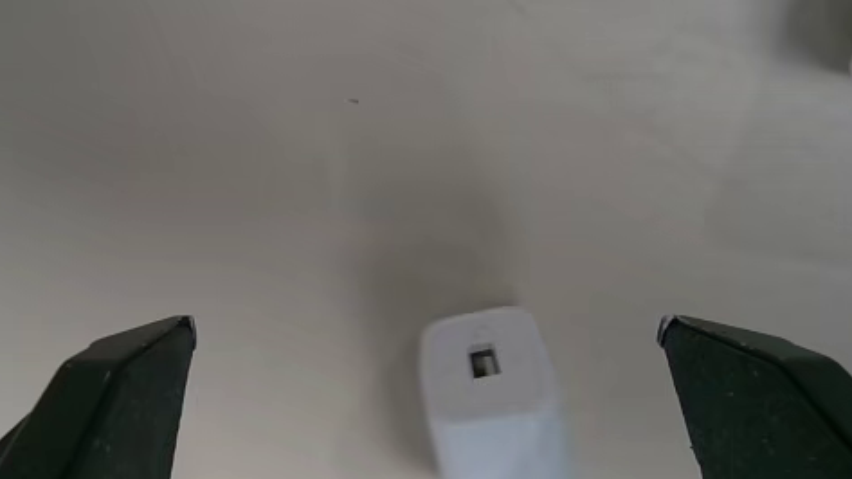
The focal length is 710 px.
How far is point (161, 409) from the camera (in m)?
0.09
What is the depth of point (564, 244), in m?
0.13
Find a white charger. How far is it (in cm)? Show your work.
Location: (501, 456)
Edge pixels: (442, 477), (565, 452)
Size in the image = √((565 − 442)² + (477 − 452)²) = 126 px
Real size ≈ 2.1 cm
Depth = focal length × real size / size in the image = 710 × 2.1 / 126 = 11.8 cm
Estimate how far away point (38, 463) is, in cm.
6.3
